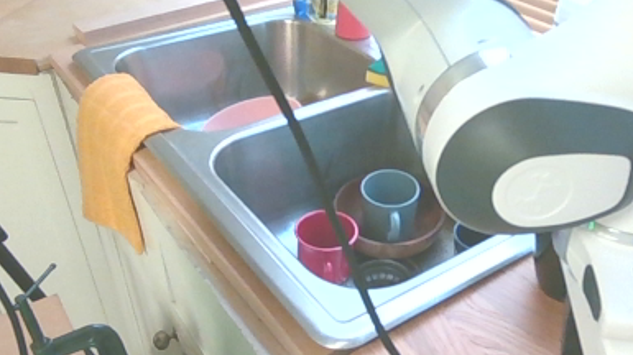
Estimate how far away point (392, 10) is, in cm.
39.0
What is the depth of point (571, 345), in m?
0.54
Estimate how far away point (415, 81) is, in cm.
37.9
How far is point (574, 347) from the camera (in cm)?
54.4
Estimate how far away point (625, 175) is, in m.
0.32
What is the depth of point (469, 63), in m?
0.34
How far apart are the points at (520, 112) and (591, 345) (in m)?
0.20
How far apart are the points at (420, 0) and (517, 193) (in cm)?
14.0
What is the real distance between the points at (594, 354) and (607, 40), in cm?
21.1
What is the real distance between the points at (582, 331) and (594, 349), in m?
0.03
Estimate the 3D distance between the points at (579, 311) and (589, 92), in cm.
20.5
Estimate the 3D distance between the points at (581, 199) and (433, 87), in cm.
9.7
